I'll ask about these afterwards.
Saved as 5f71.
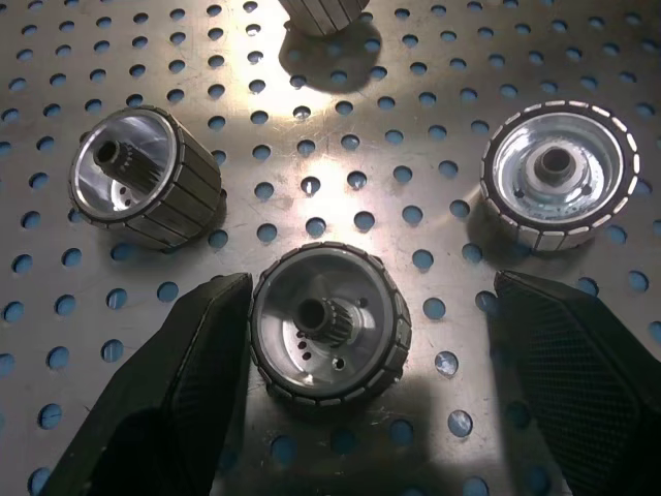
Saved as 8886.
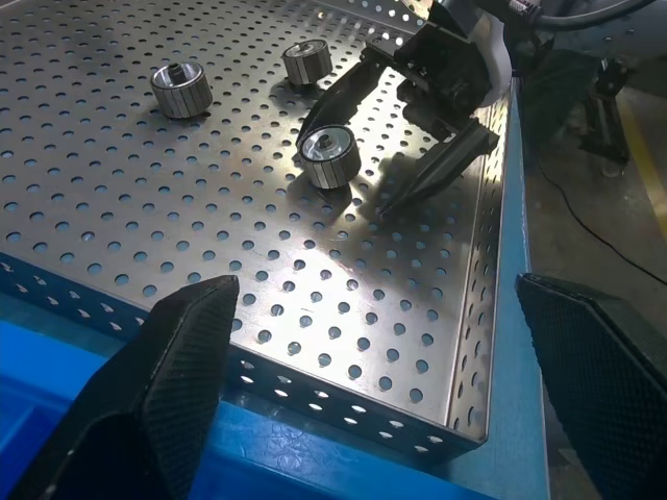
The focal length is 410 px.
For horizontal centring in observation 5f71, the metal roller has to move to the right.
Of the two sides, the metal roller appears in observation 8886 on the left.
